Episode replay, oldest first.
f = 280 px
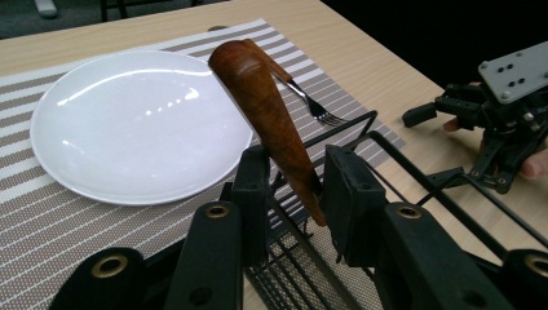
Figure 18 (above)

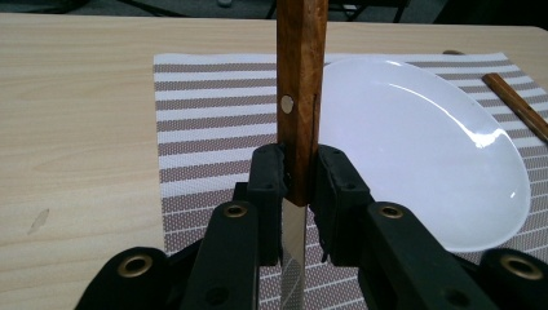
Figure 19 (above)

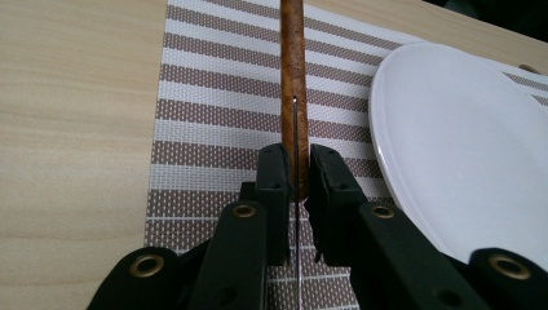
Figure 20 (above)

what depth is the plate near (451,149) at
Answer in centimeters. Somewhere near 18.7 centimetres.
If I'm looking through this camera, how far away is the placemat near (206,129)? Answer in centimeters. The camera is 13.5 centimetres from the placemat near (206,129).
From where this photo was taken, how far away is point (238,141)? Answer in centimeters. Approximately 13.9 centimetres.
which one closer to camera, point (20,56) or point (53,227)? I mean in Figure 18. Closer: point (53,227)
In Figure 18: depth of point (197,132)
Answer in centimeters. Approximately 29.2 centimetres.
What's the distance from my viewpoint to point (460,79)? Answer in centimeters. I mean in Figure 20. The depth is 22.2 centimetres.
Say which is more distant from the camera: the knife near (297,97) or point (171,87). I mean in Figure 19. That would be point (171,87).
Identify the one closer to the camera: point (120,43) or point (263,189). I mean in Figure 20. That would be point (263,189).
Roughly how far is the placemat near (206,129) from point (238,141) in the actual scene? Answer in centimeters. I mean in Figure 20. It comes to 1.6 centimetres.
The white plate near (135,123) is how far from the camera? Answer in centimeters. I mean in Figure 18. It's roughly 28.3 centimetres from the lens.
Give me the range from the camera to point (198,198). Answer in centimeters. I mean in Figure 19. 19.3 centimetres, roughly.
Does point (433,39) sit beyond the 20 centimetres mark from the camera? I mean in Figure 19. Yes.
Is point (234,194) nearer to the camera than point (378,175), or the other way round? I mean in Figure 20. Should be point (234,194).
